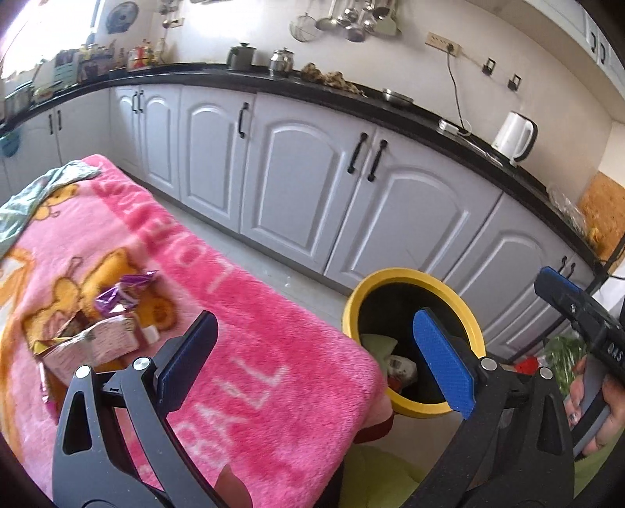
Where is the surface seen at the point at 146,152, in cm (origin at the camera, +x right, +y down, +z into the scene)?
(-89.4, -51.7, 99.4)

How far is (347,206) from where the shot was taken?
2.385 ft

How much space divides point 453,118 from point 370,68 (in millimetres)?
449

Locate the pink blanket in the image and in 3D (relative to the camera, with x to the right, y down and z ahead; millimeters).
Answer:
[250,332], at (-62, 84, 224)

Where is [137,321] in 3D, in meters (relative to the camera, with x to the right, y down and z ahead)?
(-0.165, 0.069, 0.176)

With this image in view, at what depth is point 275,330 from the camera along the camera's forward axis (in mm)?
232

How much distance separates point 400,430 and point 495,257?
0.59m

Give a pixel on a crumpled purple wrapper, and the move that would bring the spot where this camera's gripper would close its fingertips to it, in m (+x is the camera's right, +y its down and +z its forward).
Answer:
[125,291], offset (-0.192, 0.010, 0.059)

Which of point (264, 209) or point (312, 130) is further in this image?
point (264, 209)

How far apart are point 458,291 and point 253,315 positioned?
74.3 centimetres

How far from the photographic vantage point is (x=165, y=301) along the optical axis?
0.719 ft

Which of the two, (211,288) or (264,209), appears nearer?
(211,288)

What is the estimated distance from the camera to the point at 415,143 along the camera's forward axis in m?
0.54

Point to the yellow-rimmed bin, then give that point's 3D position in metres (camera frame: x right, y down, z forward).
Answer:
[410,273], at (0.183, 0.047, 0.422)

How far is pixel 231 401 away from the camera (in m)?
0.17

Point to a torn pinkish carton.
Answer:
(93, 344)

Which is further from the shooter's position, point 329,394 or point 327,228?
point 327,228

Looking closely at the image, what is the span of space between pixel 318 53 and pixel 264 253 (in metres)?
1.03

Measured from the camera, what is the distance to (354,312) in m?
0.34

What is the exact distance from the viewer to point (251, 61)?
983mm

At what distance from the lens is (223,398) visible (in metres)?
0.17
